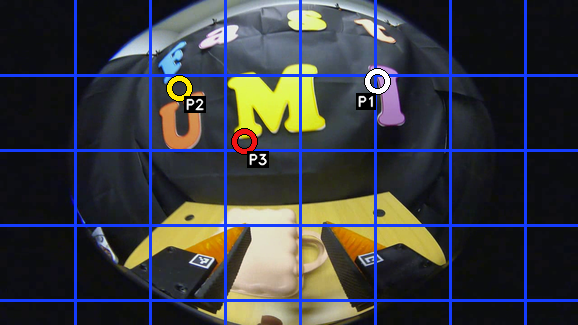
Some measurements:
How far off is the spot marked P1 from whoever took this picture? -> About 15 inches.
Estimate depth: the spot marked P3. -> Close to 19 inches.
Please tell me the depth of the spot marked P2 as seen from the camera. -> Approximately 17 inches.
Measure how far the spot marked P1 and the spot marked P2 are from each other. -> Around 34 inches, point to point.
